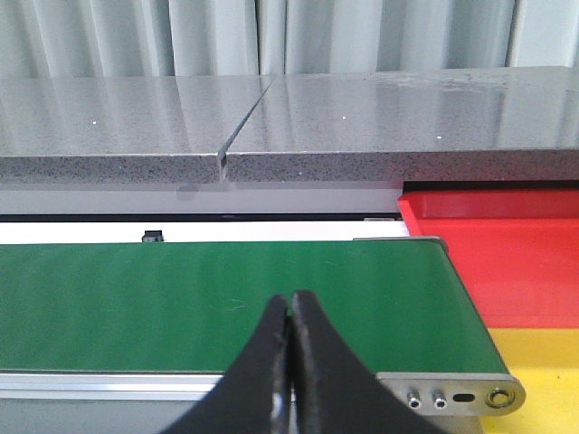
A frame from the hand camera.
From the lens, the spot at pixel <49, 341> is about 28.6 cm away.
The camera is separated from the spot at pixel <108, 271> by 35.7 cm.
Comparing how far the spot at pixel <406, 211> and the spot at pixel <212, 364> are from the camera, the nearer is the spot at pixel <212, 364>.
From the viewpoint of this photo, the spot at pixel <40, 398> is 26.7 cm away.
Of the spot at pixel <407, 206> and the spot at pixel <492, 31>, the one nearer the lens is the spot at pixel <407, 206>.
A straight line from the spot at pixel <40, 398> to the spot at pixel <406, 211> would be 39.5 cm long.
